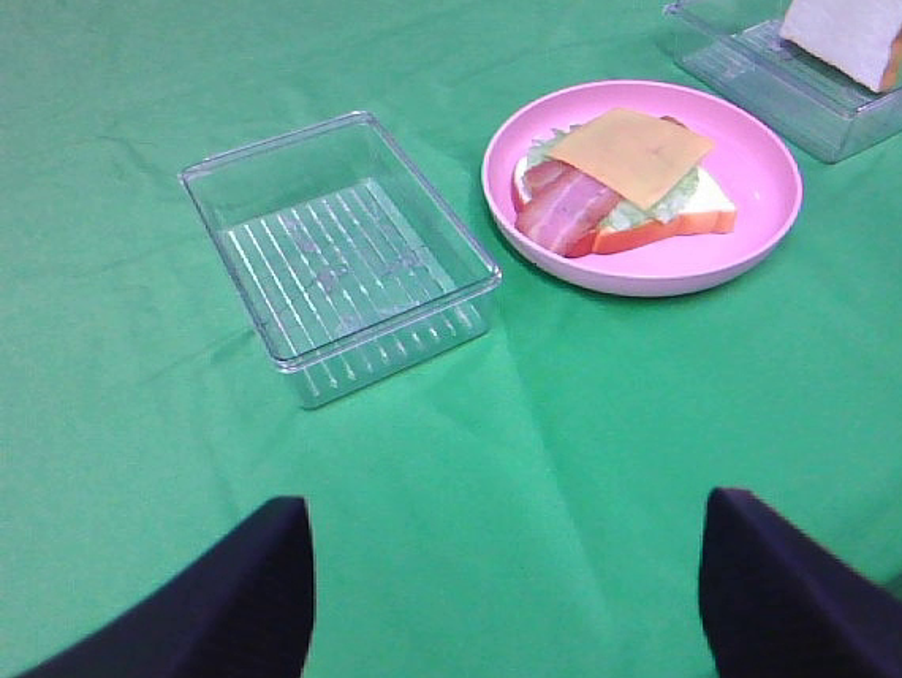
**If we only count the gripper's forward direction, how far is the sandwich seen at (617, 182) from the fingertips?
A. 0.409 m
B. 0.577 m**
A.

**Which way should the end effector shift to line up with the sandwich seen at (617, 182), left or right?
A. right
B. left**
A.

